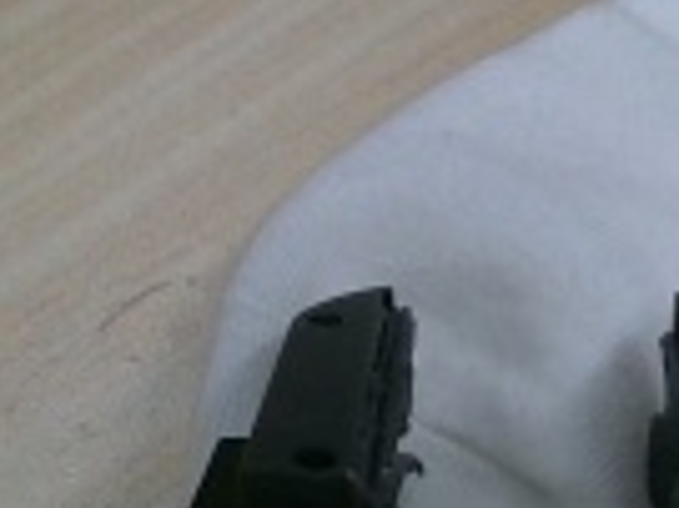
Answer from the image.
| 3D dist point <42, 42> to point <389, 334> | 7.2 cm |
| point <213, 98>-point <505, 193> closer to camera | point <505, 193> |
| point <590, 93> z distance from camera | 12.7 cm |
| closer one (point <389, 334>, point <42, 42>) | point <389, 334> |
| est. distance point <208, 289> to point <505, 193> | 3.5 cm |
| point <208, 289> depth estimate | 12.3 cm |
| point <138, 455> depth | 11.4 cm |
